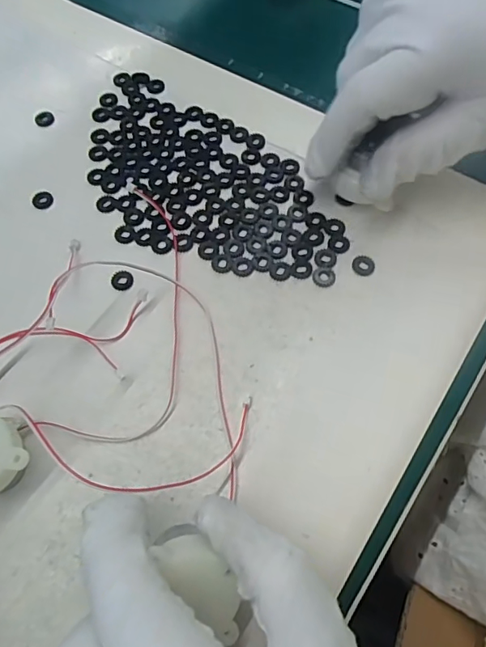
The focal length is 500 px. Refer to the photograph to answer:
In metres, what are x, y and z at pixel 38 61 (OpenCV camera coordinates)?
(-0.131, -0.168, 0.324)

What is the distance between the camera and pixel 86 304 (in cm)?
24.2

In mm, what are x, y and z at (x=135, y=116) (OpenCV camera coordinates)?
(-62, -120, 294)

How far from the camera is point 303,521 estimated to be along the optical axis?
0.199m

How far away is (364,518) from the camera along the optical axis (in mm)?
200

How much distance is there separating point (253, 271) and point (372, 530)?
0.414 feet

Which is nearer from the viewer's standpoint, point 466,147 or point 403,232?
point 466,147

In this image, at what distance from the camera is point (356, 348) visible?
228mm

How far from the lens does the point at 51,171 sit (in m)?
0.276

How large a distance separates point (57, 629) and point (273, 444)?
0.346ft

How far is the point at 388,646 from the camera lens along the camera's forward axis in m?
0.372

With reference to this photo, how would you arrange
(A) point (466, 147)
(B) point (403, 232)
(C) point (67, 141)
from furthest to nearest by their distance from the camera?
(C) point (67, 141) > (B) point (403, 232) > (A) point (466, 147)

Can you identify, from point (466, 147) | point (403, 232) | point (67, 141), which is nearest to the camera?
point (466, 147)

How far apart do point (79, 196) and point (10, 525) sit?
0.164 m

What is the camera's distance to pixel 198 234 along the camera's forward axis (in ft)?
0.844

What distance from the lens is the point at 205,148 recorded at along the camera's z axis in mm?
281

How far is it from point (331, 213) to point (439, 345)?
8.6 cm

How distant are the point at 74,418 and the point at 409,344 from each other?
0.152 m

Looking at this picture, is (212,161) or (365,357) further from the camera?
(212,161)

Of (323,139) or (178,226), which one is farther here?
(178,226)

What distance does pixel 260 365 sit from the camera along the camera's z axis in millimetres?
226

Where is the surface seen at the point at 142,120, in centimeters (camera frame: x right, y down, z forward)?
(-5.8, -11.8, 29.2)

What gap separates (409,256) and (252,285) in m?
0.078
